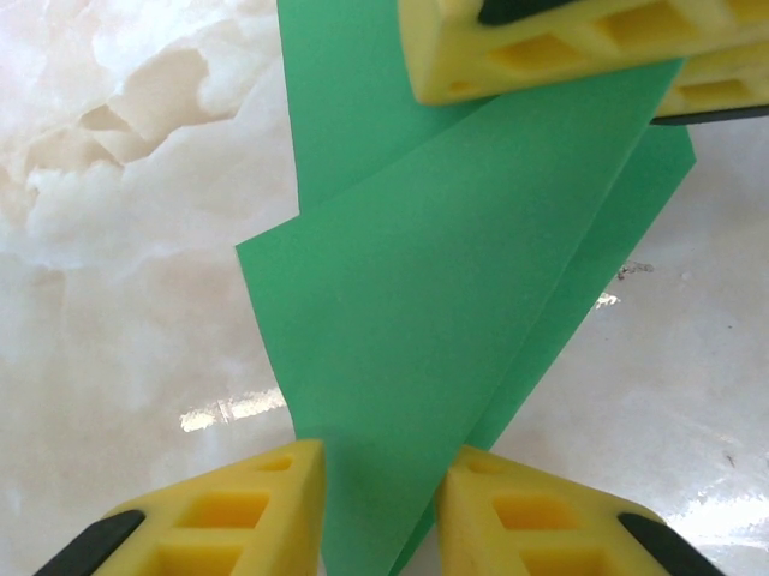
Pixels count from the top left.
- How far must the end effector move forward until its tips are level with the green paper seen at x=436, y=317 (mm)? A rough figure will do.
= 10
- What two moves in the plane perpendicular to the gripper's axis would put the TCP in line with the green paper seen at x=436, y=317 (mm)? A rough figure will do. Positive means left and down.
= [-11, -28]
